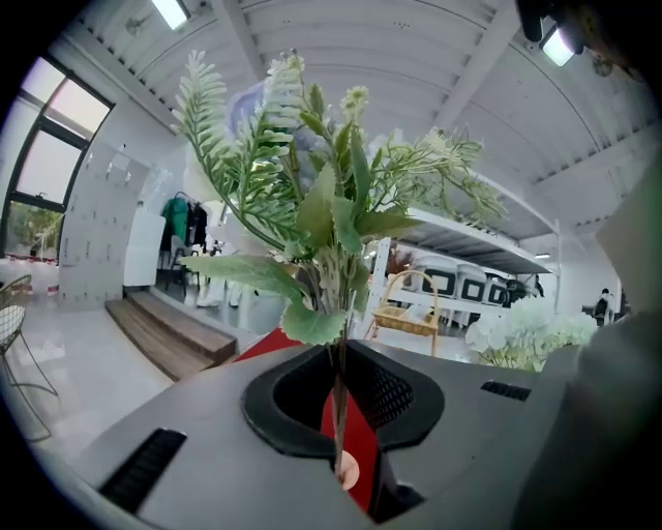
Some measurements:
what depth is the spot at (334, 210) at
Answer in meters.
Roughly 0.092 meters.
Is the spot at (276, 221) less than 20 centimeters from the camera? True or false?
True.
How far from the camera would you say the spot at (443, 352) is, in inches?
Roughly 34.9 inches.
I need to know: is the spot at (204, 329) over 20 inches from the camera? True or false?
True.
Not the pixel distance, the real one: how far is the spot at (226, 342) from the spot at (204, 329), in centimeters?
Roughly 33.3 centimeters.
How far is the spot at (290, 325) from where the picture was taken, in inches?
Roughly 3.6 inches.
